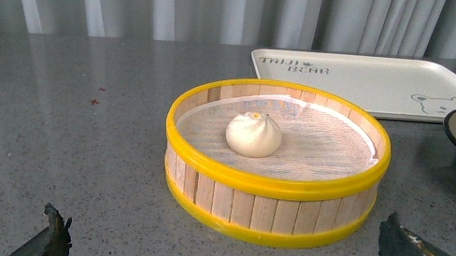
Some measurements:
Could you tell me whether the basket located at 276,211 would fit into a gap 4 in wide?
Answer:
no
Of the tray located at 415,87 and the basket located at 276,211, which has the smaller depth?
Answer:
That's the basket.
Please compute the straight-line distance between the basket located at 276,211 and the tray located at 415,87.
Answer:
Close to 525 mm.
